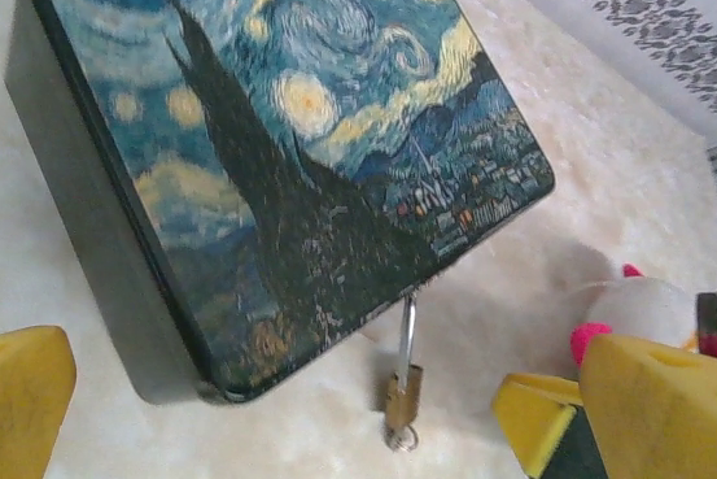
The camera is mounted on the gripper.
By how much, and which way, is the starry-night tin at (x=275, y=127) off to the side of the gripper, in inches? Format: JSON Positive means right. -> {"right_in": -0.8}
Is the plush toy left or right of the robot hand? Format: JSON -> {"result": "right"}
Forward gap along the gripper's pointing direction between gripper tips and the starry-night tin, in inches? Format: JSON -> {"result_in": 4.7}
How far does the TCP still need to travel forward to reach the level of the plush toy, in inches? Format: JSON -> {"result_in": 8.2}
